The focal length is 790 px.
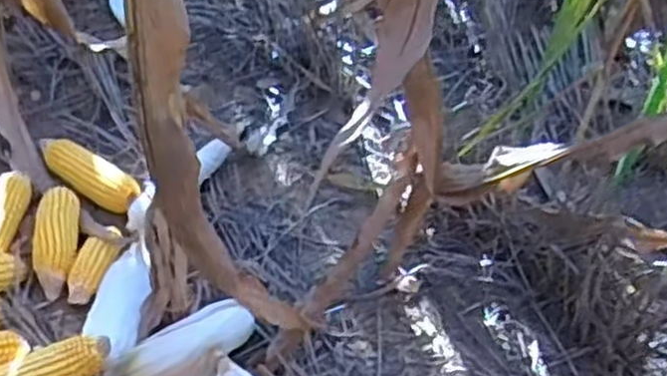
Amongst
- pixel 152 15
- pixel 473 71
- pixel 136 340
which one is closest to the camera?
pixel 152 15

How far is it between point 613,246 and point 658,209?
0.33 meters

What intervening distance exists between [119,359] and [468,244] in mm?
535

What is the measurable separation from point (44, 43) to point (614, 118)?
0.95m

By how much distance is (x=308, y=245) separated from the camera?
1084 millimetres

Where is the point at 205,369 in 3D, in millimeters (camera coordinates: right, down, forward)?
(-146, 207, 888)

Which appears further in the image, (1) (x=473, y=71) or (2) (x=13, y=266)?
(1) (x=473, y=71)

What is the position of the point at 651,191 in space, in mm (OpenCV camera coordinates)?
(510, 7, 1296)

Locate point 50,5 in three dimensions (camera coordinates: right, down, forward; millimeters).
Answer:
(-400, -257, 1112)

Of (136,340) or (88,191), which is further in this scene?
(88,191)

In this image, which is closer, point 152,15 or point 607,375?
point 152,15

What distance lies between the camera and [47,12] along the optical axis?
3.672ft

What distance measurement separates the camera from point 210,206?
1042mm

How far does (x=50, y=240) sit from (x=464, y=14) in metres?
0.88

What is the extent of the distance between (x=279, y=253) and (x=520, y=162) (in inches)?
13.06

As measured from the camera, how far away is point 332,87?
1.33 metres

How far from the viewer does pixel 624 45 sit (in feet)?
4.30

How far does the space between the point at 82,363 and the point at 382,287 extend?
15.55 inches

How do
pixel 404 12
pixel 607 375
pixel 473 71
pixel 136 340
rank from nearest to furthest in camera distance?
pixel 404 12, pixel 136 340, pixel 607 375, pixel 473 71

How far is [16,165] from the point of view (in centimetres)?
113.9

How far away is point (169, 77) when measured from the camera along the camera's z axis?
59.7 centimetres

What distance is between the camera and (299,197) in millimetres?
1166

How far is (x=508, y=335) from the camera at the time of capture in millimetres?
1056
